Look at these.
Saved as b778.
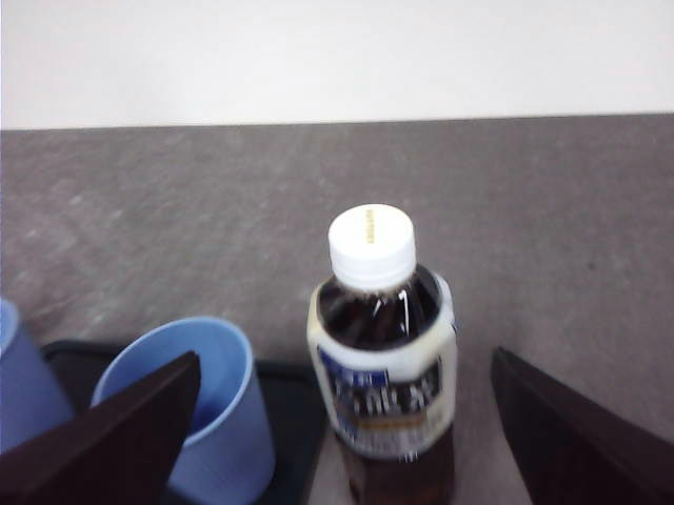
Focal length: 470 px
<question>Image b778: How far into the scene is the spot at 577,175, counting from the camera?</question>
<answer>~511 millimeters</answer>
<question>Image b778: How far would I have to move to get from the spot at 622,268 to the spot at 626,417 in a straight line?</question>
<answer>~143 millimeters</answer>
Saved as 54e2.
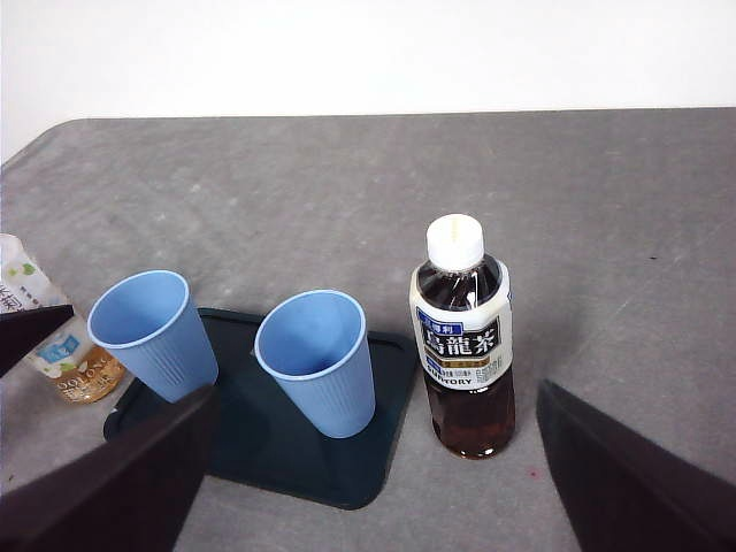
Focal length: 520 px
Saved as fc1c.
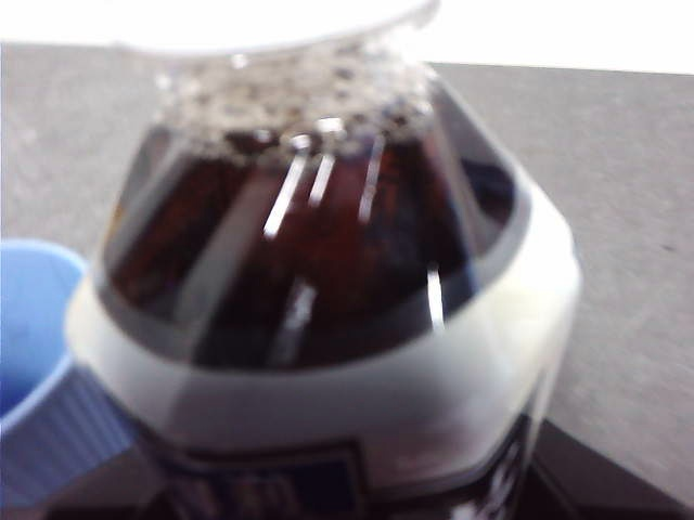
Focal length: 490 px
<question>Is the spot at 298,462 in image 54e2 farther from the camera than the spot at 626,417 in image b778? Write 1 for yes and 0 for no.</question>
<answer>1</answer>
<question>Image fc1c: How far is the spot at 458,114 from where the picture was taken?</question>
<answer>~446 millimeters</answer>
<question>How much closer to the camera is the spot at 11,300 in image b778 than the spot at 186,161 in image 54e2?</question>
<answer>314 millimeters</answer>
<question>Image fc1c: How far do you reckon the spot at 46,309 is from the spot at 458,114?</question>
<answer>~376 millimeters</answer>
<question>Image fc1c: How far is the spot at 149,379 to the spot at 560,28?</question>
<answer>~479 millimeters</answer>
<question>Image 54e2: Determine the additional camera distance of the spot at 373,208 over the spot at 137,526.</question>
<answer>~546 millimeters</answer>
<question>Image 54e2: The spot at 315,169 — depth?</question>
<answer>~713 millimeters</answer>
